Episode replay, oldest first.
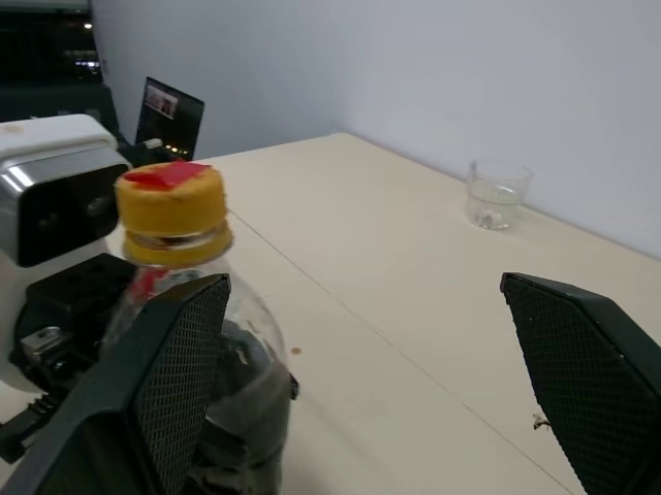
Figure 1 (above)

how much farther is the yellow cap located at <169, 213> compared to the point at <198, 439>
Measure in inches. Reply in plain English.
The camera's distance to the yellow cap located at <169, 213> is greater than its distance to the point at <198, 439> by 1.0 inches.

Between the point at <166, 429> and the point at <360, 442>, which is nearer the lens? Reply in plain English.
In the depth comparison of the point at <360, 442> and the point at <166, 429>, the closer one is the point at <166, 429>.

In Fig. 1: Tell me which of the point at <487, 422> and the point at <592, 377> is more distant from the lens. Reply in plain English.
Of the point at <487, 422> and the point at <592, 377>, the more remote from the camera is the point at <487, 422>.

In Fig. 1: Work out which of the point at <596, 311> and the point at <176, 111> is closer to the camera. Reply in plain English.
Measured from the camera, the closer of the point at <596, 311> and the point at <176, 111> is the point at <596, 311>.

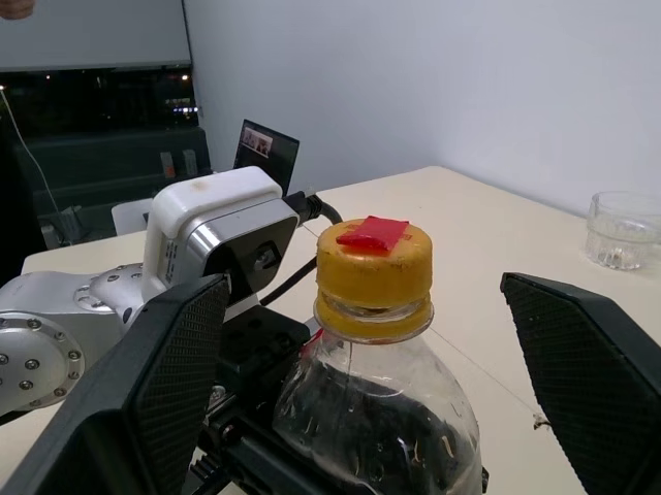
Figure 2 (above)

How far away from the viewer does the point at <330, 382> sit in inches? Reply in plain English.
In camera coordinates, the point at <330, 382> has a depth of 4.4 inches.

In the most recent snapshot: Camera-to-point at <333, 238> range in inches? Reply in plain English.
The estimated depth of the point at <333, 238> from the camera is 3.7 inches.

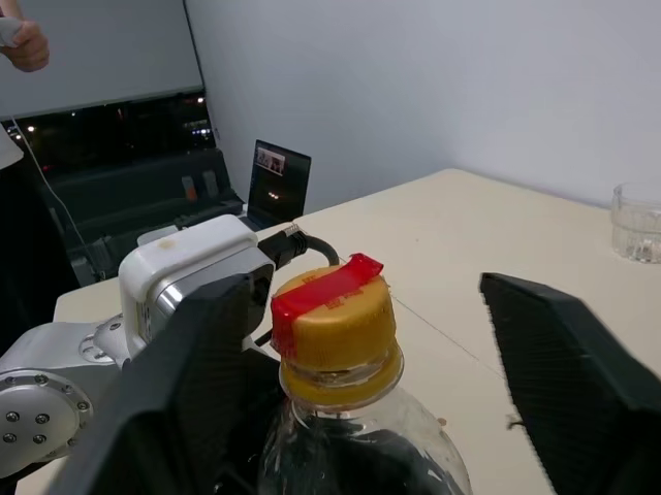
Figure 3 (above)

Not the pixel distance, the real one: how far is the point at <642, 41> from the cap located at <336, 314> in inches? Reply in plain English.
Measured point to point, the point at <642, 41> and the cap located at <336, 314> are 25.6 inches apart.

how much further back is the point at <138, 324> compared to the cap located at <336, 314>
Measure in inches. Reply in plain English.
With the cap located at <336, 314> set to zero depth, the point at <138, 324> sits at 2.3 inches.

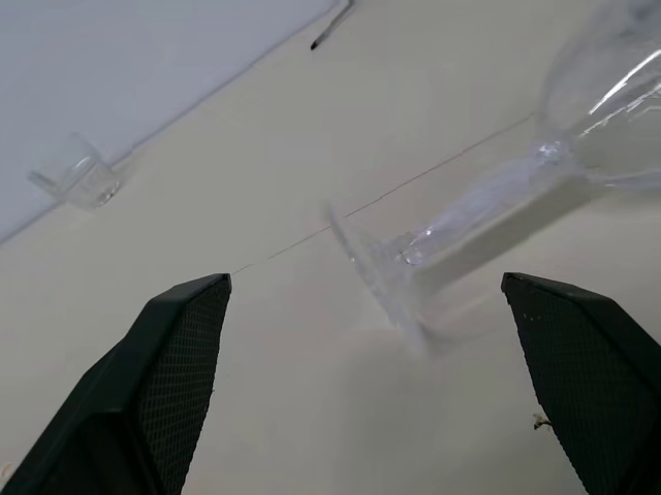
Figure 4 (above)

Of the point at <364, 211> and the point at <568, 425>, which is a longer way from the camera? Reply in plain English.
Looking at the point at <364, 211> and the point at <568, 425>, the one further back is the point at <364, 211>.

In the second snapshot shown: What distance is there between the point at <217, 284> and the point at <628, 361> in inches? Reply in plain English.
A straight line from the point at <217, 284> to the point at <628, 361> would be 3.0 inches long.

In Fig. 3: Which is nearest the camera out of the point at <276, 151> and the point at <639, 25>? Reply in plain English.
Of the point at <276, 151> and the point at <639, 25>, the lower depth value goes to the point at <639, 25>.

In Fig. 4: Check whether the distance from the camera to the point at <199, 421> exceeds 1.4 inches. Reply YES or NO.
YES

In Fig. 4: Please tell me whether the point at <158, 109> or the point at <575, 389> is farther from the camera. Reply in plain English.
Of the point at <158, 109> and the point at <575, 389>, the one farther from the camera is the point at <158, 109>.

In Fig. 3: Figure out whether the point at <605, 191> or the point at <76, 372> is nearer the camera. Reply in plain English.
Of the point at <76, 372> and the point at <605, 191>, the camera is closer to the point at <76, 372>.

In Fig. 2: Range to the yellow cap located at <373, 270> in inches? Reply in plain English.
From the look of it, the yellow cap located at <373, 270> is 3.4 inches from the camera.

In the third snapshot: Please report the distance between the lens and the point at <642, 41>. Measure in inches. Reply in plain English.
The range from the camera to the point at <642, 41> is 20.4 inches.

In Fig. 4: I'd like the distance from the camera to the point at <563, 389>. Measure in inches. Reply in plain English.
From where the picture was taken, the point at <563, 389> is about 3.0 inches away.

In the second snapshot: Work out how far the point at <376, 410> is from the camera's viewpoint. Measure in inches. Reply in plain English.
The point at <376, 410> appears at a camera distance of 4.3 inches.

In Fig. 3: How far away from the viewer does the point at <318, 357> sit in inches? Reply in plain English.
The camera is separated from the point at <318, 357> by 3.3 inches.

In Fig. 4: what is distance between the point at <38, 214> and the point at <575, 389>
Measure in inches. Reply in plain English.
The distance of the point at <38, 214> from the point at <575, 389> is about 28.7 inches.

